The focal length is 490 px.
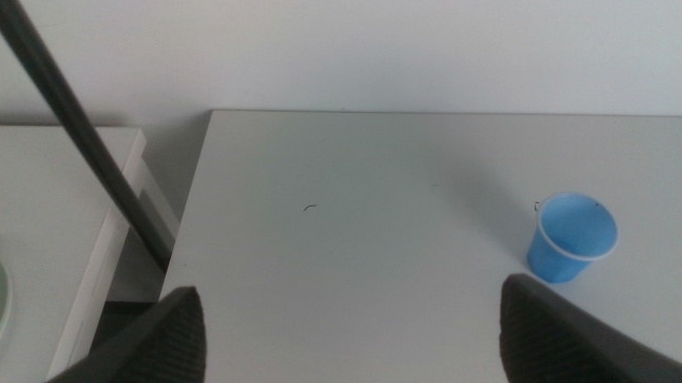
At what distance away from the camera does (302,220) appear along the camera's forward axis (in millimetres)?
553

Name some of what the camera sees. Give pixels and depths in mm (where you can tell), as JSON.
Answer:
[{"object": "dark cable", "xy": [84, 137]}, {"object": "cup", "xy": [573, 236], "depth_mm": 483}, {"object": "white shelf", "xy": [61, 201], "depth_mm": 576}]

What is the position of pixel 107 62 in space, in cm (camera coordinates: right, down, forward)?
(-29.0, -16.0, 60.7)

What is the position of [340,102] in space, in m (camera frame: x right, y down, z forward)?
(-0.001, -0.117, 0.640)

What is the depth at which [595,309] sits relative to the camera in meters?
0.47

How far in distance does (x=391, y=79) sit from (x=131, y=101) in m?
0.35

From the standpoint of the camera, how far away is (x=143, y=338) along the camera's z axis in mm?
90

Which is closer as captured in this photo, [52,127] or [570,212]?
[570,212]

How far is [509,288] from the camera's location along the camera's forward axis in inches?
4.44

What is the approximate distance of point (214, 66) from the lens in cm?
60.2

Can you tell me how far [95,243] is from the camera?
0.54 meters

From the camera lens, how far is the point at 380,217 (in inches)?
21.64

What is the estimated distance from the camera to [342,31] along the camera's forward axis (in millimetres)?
553

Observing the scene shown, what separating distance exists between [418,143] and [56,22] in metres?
0.45

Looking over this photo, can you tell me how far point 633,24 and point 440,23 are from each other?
20.4cm

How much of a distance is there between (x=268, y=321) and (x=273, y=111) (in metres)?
0.30

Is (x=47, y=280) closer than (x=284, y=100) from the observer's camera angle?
Yes
